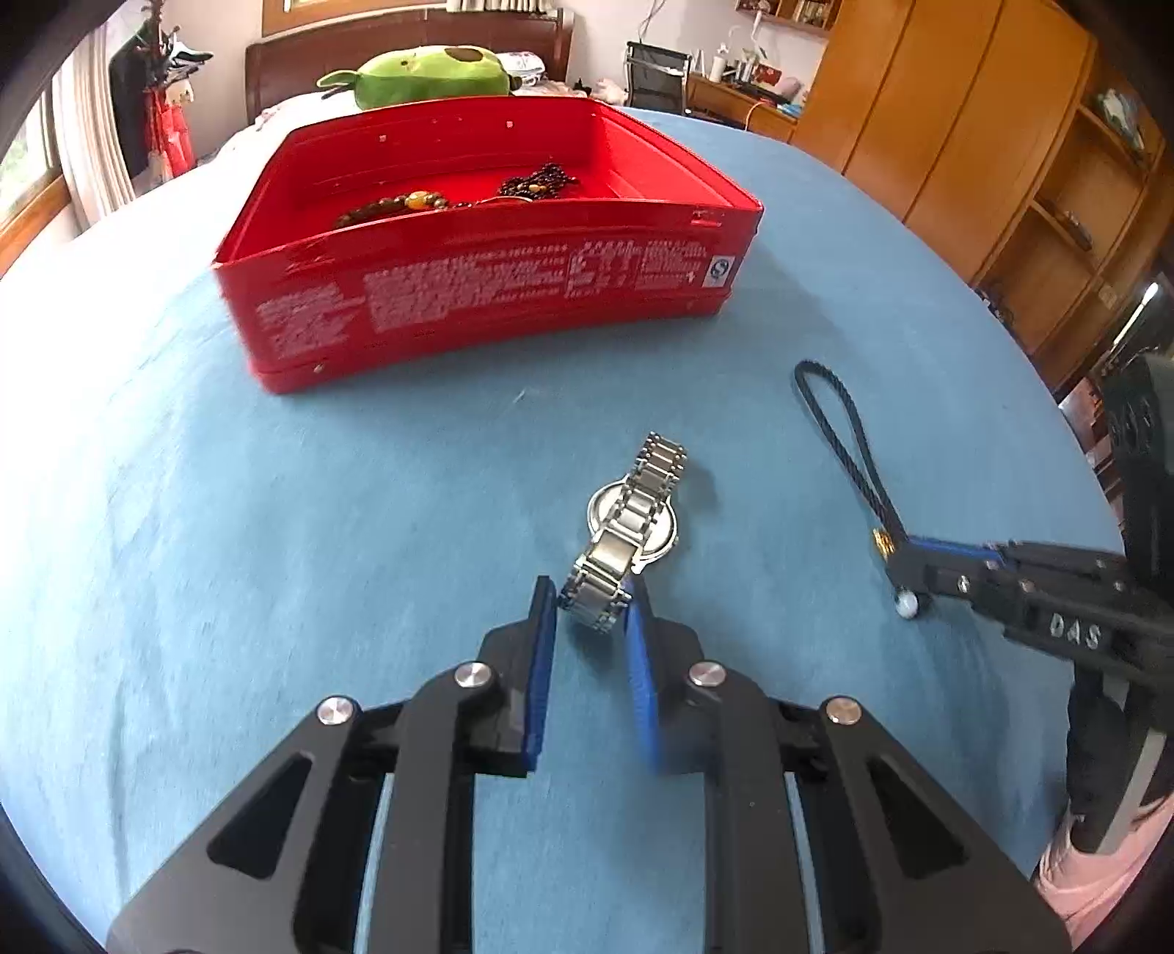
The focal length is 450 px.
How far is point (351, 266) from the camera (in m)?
0.134
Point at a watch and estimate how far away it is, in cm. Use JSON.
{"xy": [632, 522], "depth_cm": 13.8}
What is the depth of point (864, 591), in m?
0.169
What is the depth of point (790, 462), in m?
0.197
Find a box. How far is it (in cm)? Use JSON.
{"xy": [478, 294], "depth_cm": 17.1}
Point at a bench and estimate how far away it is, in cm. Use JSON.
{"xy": [221, 551], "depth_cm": 12.7}
